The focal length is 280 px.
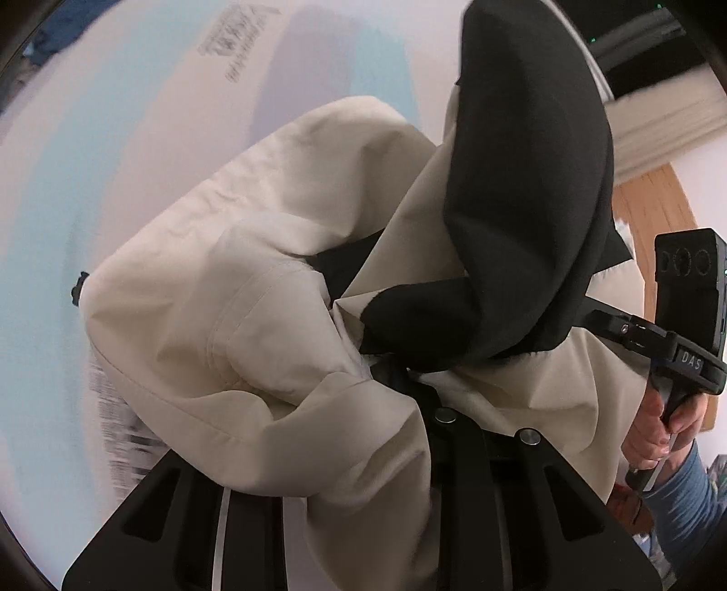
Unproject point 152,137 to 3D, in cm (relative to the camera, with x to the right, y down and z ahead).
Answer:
(-23.7, -18.3, 21.0)

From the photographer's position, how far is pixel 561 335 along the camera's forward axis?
80mm

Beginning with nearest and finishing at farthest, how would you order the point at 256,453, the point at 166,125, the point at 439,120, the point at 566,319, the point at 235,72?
the point at 256,453
the point at 566,319
the point at 166,125
the point at 235,72
the point at 439,120

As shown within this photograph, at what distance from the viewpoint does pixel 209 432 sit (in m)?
0.06

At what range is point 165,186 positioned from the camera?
217 millimetres

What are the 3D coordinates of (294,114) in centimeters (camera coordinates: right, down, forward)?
(-9.0, -24.5, 30.8)

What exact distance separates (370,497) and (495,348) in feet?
0.20

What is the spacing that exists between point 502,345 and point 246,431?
82 millimetres

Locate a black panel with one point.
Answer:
(532, 191)

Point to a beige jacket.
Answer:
(255, 328)

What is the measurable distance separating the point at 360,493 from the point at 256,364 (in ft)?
0.19

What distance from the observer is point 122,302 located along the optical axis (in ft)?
0.41

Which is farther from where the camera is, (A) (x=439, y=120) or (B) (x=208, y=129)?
(A) (x=439, y=120)

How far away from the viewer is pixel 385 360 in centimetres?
9.8

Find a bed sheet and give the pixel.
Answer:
(114, 159)

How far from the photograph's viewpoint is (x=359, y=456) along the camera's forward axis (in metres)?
0.06

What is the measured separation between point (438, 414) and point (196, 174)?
0.987 feet

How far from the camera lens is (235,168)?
0.595ft

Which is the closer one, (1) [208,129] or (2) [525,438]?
(2) [525,438]

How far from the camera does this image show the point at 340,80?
14.14 inches
